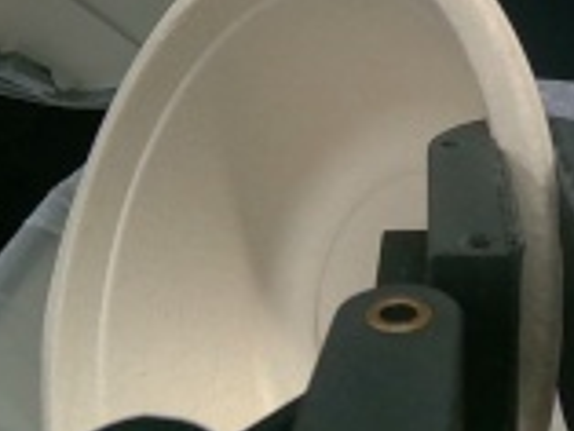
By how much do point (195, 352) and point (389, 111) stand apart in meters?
0.079

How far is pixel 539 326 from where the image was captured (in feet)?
0.286

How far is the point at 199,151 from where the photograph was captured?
0.215m

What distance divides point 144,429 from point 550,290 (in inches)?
1.81

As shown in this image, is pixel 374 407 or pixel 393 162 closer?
pixel 374 407

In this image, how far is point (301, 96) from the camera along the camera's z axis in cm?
20.2

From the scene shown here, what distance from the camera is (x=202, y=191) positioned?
21.7 cm

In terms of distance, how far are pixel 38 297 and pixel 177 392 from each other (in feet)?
0.475

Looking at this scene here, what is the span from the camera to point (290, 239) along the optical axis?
0.213m

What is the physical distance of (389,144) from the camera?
19.4 cm

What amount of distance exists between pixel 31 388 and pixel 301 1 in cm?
19.4

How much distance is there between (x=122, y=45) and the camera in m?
0.335

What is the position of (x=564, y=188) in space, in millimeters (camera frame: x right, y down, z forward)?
(32, -3, 87)

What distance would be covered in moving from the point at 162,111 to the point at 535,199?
13.8 cm

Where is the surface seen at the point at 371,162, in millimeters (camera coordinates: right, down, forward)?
(21, -13, 198)

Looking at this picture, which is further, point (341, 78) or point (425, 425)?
point (341, 78)

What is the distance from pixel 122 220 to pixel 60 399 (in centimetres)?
4.6

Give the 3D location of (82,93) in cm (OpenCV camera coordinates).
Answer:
(-8.6, -5.4, 36.6)

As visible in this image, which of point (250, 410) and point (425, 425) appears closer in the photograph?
point (425, 425)

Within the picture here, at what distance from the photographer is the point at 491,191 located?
0.286 feet

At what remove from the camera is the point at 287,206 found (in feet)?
0.698
